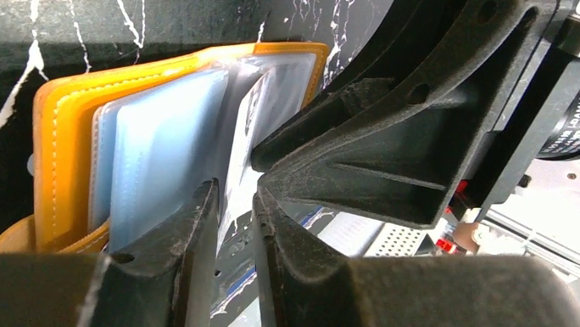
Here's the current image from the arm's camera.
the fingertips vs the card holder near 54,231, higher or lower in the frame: Higher
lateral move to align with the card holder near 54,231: Left: 5 centimeters
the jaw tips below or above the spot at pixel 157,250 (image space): Above
